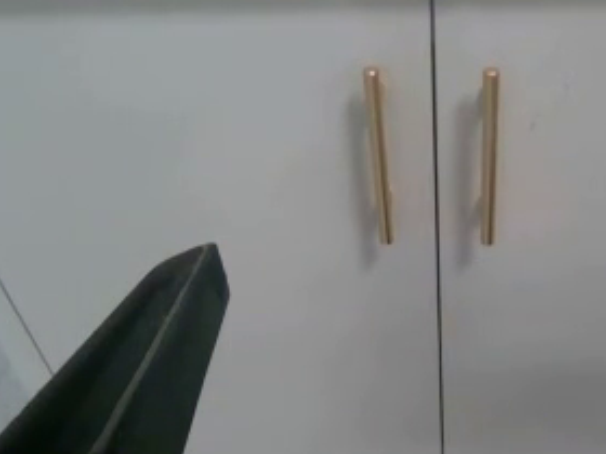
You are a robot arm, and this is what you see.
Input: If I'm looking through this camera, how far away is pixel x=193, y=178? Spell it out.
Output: fifty-seven centimetres
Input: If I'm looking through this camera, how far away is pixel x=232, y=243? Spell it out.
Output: sixty-one centimetres
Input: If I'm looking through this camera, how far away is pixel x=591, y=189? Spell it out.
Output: fifty-two centimetres
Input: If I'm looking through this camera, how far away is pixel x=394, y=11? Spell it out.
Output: forty-six centimetres
